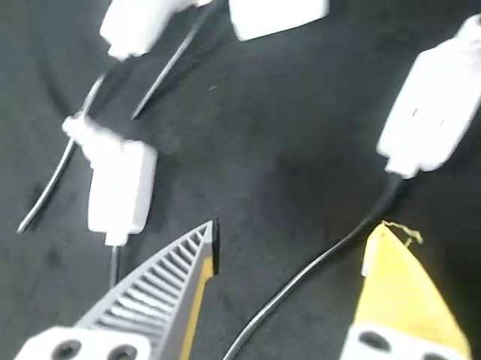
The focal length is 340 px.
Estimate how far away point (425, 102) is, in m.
0.16
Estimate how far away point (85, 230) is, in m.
0.21
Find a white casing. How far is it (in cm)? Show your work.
Pixel: (437, 104)
Endpoints: (406, 79), (474, 113)
Size in the image = √((474 - 406)² + (113 - 79)²) = 76 px
Actual size ≈ 3.3 cm
Distance from the camera = focal length × actual size / size in the image = 340 × 3.3 / 76 = 14.8 cm
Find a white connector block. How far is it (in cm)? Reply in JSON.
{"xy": [122, 164], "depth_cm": 18.5}
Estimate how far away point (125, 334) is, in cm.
7.4
